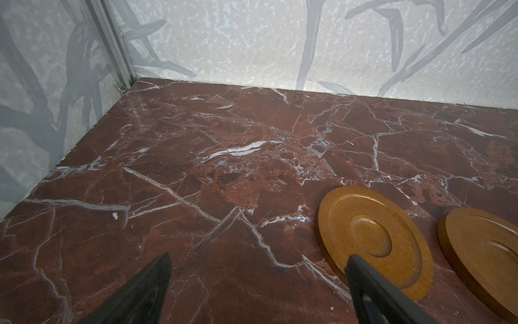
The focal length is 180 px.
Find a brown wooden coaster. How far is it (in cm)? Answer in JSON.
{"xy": [364, 226], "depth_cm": 19.3}
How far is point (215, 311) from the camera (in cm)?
14.2
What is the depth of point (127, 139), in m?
0.26
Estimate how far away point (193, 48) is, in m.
0.38
